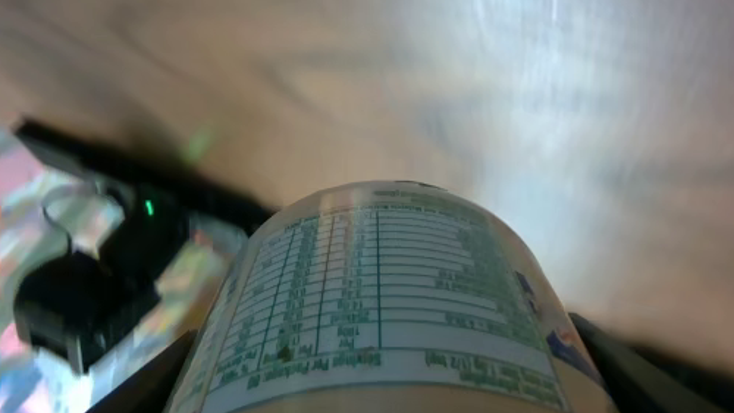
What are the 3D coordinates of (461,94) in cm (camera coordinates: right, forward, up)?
(4.4, 22.0, 5.2)

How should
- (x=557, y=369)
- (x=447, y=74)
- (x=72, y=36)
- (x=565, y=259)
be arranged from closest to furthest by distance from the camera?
(x=557, y=369), (x=447, y=74), (x=565, y=259), (x=72, y=36)

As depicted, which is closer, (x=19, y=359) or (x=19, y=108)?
(x=19, y=108)

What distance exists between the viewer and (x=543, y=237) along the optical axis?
0.912ft

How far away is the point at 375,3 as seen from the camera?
0.201 m

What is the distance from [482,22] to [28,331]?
1.296ft

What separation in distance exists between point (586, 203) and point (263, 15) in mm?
189

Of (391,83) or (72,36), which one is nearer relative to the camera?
(391,83)

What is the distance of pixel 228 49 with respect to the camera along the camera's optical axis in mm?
269

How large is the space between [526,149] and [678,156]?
0.063 m

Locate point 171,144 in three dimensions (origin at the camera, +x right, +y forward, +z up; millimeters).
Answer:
(-165, 400, 52)

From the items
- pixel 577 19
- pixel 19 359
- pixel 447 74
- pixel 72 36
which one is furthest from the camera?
pixel 19 359

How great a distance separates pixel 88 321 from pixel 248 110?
0.666ft

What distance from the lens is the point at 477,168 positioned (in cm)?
25.6

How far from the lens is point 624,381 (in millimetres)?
70

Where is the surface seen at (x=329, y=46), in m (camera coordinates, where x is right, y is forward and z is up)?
(-0.018, 0.233, 0.080)

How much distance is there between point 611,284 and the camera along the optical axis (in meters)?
0.284

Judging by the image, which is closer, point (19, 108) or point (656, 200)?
point (656, 200)

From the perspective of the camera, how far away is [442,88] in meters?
0.223

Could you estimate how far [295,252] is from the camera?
7.6cm

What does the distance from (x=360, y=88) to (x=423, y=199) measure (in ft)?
0.577

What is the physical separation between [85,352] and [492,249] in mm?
378

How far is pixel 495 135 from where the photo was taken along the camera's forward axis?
232 millimetres
